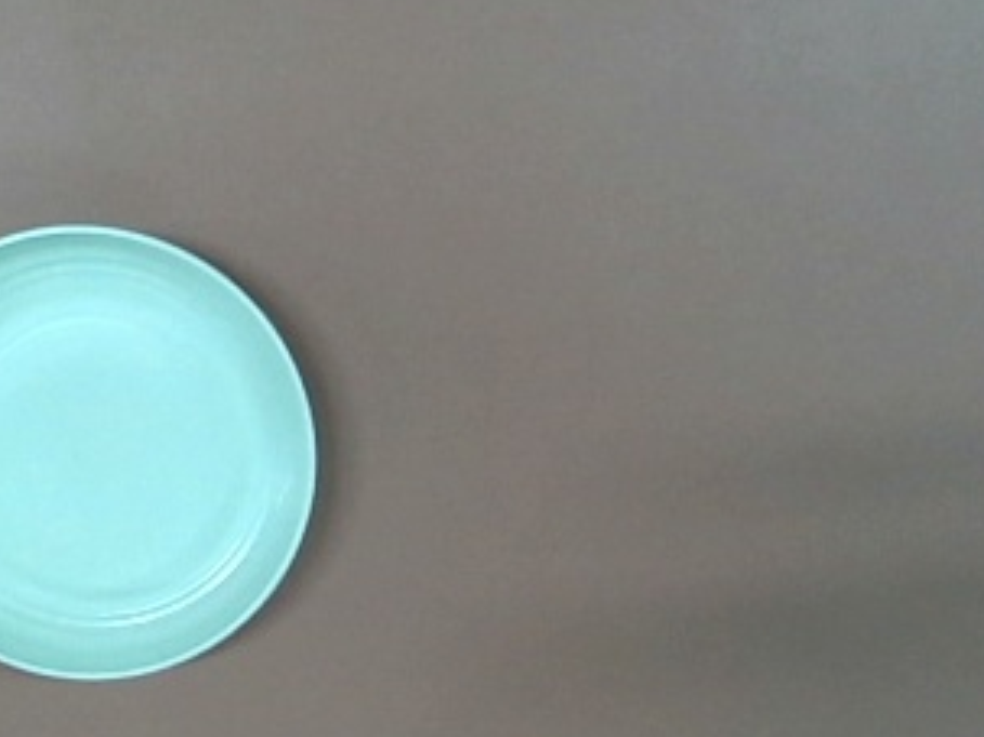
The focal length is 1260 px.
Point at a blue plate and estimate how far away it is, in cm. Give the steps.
Location: (82, 420)
Opposite edges: (84, 228), (84, 676)
Size in pixels = 676 - 228 = 448 px
Real size ≈ 19.7 cm
Distance = focal length × real size / size in pixels = 1260 × 19.7 / 448 = 55.4 cm
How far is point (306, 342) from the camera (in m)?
0.56
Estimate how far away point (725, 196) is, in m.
0.54
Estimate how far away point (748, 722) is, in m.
0.58
